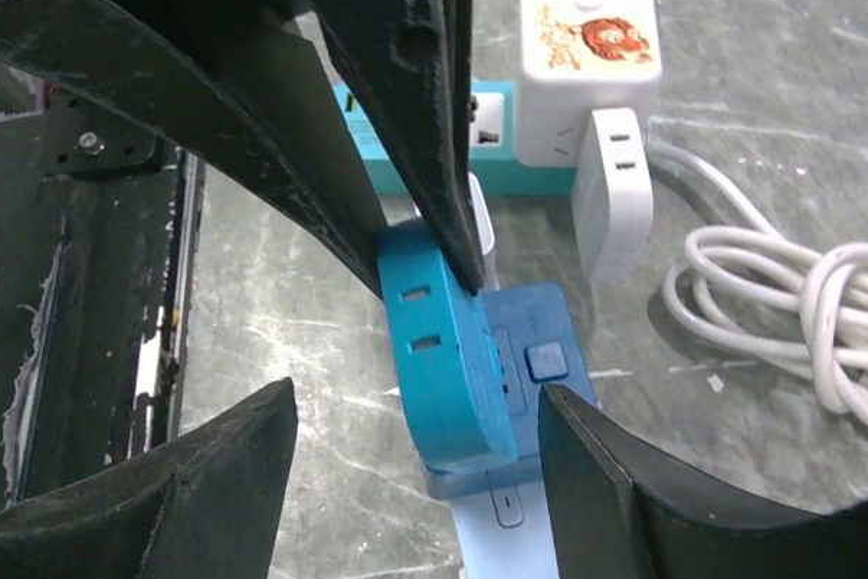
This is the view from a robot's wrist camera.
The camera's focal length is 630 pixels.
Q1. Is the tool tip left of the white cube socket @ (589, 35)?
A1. yes

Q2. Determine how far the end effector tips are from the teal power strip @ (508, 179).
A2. 19.8 cm

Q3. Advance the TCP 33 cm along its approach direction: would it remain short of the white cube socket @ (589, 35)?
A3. no

